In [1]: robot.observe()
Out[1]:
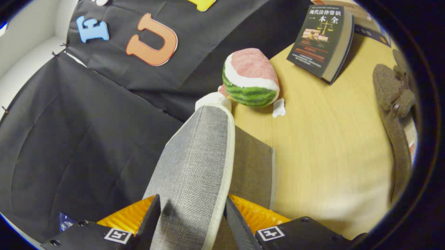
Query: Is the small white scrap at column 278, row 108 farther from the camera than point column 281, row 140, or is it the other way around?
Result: The small white scrap at column 278, row 108, I'd say.
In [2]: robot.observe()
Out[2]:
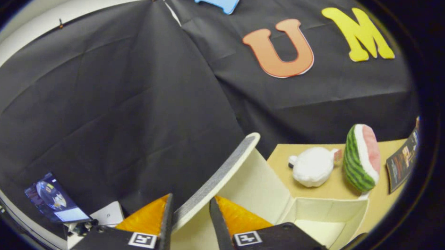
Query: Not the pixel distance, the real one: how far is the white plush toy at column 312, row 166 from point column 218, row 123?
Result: roughly 59.4 cm
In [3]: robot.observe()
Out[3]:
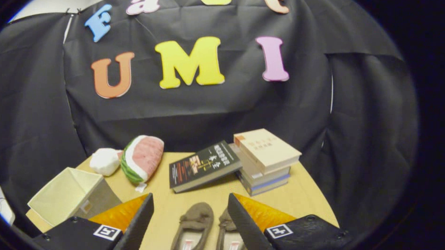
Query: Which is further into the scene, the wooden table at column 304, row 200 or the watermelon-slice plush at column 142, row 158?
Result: The farther one is the watermelon-slice plush.
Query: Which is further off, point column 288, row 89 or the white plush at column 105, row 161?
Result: Probably point column 288, row 89.
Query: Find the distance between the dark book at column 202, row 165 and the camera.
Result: It's roughly 52.5 cm from the lens.
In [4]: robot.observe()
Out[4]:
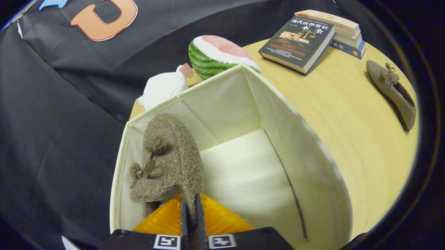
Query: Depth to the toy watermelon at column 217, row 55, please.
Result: It's roughly 32.4 cm from the lens.
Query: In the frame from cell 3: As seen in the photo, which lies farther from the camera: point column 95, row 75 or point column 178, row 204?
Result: The farther one is point column 95, row 75.
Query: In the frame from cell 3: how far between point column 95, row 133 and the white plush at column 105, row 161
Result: Looks like 51.9 cm.
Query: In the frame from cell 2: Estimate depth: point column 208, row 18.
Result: Close to 70.5 cm.
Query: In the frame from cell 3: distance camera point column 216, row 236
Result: Its depth is about 28.9 cm.
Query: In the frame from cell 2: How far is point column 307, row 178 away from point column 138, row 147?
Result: roughly 76.1 cm
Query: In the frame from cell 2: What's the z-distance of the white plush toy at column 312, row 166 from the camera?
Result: It's 41.8 cm away.
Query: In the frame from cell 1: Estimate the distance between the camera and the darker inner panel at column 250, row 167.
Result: I'd say 22.2 cm.
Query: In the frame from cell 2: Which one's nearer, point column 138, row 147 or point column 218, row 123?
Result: The nearer one is point column 138, row 147.
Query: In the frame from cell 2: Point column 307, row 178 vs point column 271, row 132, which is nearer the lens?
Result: Point column 307, row 178, it seems.
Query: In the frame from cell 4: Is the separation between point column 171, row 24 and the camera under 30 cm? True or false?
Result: False.
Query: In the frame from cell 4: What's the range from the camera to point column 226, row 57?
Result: Close to 31.9 cm.
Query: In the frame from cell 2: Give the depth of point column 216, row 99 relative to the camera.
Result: The camera is 88.0 cm from point column 216, row 99.
